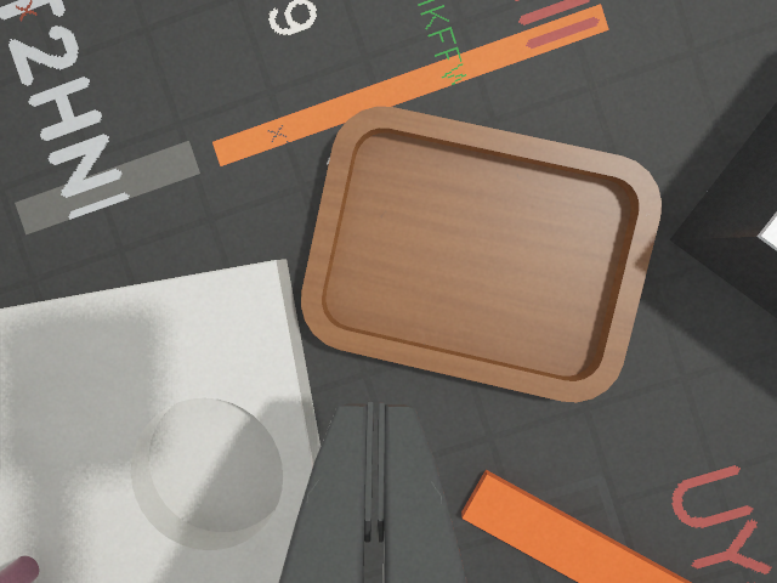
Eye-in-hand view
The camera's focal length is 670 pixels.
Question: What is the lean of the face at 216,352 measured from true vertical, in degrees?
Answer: 90

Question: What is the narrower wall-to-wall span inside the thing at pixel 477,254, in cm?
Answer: 5.8

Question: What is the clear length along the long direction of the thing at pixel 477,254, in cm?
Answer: 8.1

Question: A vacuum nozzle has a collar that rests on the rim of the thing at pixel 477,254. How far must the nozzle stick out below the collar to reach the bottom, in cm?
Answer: 0.8

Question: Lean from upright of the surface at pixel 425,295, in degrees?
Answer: 90

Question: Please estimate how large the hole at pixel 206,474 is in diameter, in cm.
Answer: 4.5

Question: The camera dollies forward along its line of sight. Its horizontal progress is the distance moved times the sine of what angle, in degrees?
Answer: 5

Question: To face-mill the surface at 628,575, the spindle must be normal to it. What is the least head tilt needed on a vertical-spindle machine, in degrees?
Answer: 0

